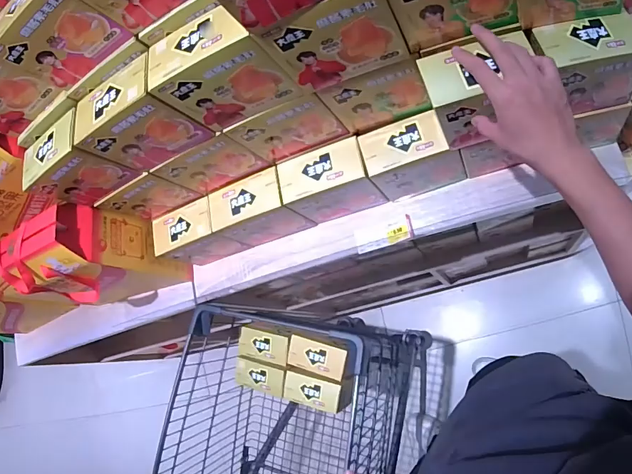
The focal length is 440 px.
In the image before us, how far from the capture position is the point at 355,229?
71.5 centimetres

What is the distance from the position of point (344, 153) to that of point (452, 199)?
194mm

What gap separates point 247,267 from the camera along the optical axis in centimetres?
78.4

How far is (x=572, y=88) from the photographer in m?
0.419

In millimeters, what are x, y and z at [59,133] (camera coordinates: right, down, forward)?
(-328, -144, 485)

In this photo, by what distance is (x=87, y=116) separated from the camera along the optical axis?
18.32 inches

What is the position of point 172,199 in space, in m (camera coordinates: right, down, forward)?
(-0.231, -0.064, 0.681)

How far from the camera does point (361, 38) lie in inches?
16.29

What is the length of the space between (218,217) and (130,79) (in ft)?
0.917

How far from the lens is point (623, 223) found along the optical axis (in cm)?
33.1

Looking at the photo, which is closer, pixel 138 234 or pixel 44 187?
pixel 44 187

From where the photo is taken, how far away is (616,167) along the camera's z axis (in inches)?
22.13

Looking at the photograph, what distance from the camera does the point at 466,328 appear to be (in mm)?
1433

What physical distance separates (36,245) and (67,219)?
0.066 metres

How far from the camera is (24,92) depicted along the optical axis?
44.0 cm

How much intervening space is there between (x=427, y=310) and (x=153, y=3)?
1.249 meters

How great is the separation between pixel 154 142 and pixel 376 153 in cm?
29.2

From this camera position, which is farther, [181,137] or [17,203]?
[17,203]

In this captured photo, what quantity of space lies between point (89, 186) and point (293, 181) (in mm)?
298

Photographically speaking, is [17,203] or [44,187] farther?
[17,203]

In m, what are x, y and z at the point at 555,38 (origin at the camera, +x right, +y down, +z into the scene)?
(0.249, -0.225, 0.387)
